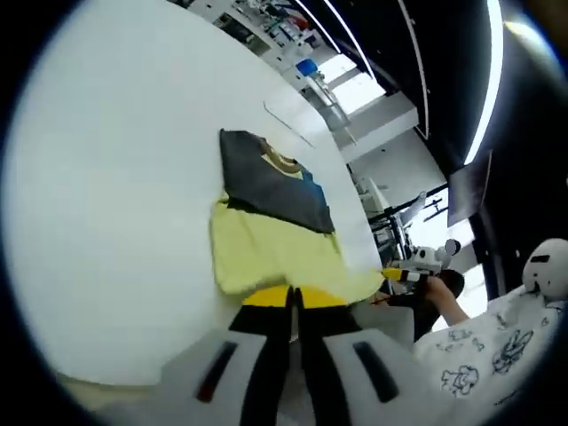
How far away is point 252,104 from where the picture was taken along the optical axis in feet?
1.524

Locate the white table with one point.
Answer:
(106, 177)

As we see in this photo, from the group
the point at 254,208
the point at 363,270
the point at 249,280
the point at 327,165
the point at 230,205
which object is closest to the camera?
the point at 249,280

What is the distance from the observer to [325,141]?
99.0cm

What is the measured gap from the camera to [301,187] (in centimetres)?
45.7

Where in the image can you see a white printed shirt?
(479, 373)

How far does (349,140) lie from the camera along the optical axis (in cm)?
377.1

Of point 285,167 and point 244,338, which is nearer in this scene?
point 244,338

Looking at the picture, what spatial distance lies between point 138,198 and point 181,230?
0.063 metres

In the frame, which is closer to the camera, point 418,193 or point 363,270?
point 363,270

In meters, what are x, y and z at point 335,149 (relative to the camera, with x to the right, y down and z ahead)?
(0.283, -0.396, 1.159)

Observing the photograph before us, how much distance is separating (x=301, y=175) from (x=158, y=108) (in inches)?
14.74

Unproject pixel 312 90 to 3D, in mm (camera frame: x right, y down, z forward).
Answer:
(345, -2015, 2708)

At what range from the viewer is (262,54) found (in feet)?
5.578

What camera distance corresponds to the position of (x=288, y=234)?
337 millimetres

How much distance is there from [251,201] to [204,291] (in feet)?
0.515

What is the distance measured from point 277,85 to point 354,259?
0.840m

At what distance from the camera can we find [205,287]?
181 mm

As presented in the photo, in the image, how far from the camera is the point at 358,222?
0.822 m
